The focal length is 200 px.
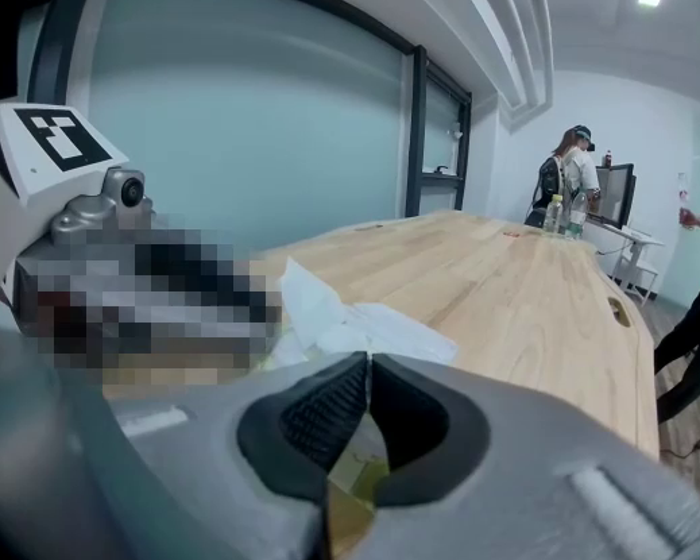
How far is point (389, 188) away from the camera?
120.2cm

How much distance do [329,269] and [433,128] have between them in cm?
158.4

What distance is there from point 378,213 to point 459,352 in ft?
3.751

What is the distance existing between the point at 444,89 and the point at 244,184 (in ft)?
5.547

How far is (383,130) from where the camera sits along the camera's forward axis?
3.228ft

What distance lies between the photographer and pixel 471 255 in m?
0.442

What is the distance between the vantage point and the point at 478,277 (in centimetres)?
34.8

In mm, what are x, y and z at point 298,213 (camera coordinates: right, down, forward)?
(-239, -300, 894)

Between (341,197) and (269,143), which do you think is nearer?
(269,143)

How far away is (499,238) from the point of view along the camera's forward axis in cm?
56.7

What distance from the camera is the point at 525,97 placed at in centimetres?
129.3

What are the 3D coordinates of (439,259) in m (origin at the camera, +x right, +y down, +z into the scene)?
(0.196, -0.042, 0.423)

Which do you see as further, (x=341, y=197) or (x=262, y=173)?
(x=341, y=197)

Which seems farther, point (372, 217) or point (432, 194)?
point (432, 194)

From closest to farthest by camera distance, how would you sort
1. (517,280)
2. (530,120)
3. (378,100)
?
(517,280) → (378,100) → (530,120)

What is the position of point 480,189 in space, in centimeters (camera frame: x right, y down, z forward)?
(124.3, -83.9, 159.4)

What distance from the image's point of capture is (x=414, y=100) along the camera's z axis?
93.4 centimetres

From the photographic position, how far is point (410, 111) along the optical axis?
99.2 cm

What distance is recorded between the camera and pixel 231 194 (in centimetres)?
67.9

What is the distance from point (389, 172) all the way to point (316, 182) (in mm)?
530

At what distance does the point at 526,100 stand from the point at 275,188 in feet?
9.794

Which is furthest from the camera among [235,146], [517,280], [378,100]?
[378,100]

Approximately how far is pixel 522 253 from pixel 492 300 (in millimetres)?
322
